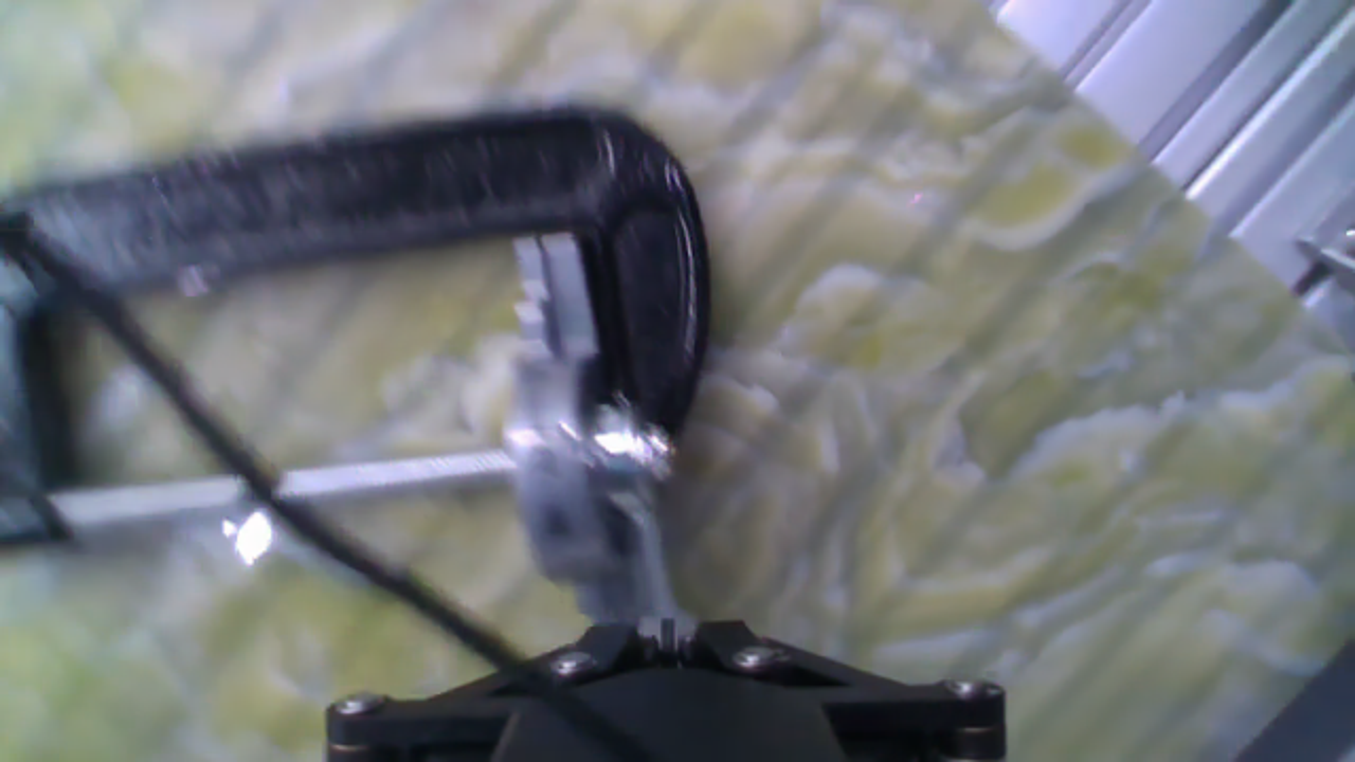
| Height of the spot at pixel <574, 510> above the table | 8.7 cm |
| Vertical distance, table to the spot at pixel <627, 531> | 6.2 cm |
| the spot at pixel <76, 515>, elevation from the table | 2.3 cm |
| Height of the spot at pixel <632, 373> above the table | 2.0 cm |
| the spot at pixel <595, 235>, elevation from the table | 1.7 cm |
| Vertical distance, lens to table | 36.5 cm |
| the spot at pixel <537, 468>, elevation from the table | 8.7 cm |
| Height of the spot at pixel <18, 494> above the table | 2.3 cm |
